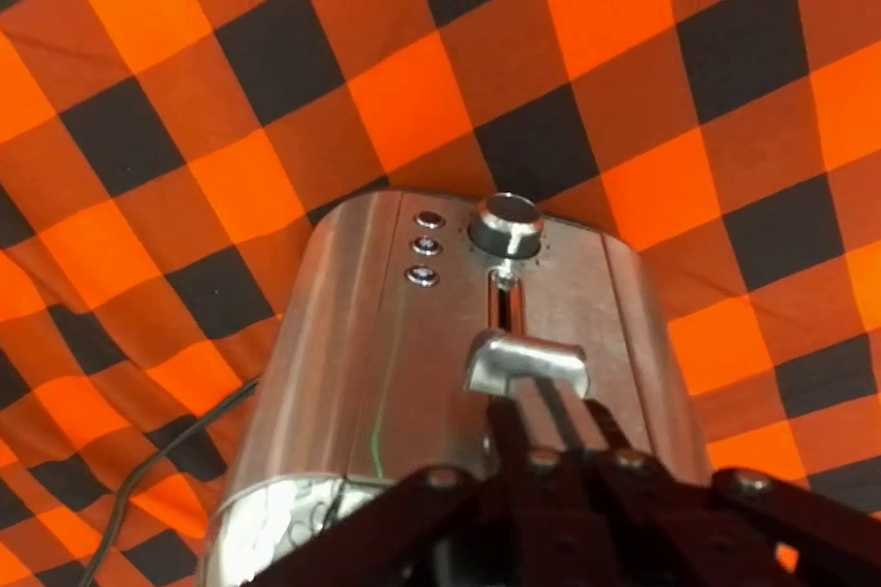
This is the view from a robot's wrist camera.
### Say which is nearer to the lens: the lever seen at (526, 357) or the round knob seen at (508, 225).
lever

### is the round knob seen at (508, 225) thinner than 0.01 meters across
no

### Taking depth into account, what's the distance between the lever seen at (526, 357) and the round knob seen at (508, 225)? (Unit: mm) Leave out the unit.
85

